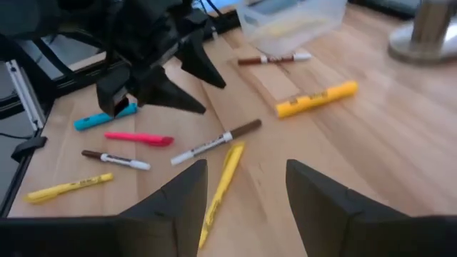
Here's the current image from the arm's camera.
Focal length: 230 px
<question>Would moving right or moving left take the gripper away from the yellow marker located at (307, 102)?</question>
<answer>left</answer>
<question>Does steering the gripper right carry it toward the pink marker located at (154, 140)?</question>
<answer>no</answer>
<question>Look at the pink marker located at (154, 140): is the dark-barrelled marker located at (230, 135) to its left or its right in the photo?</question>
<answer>right</answer>
